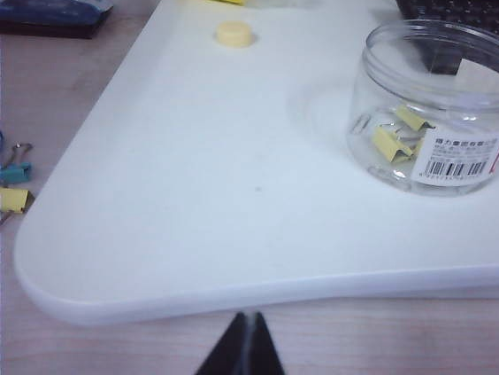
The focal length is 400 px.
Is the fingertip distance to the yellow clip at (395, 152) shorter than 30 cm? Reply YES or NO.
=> YES
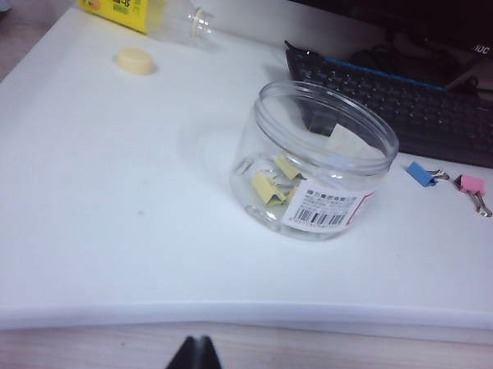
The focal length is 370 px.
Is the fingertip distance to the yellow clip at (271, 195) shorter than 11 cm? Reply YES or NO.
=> NO
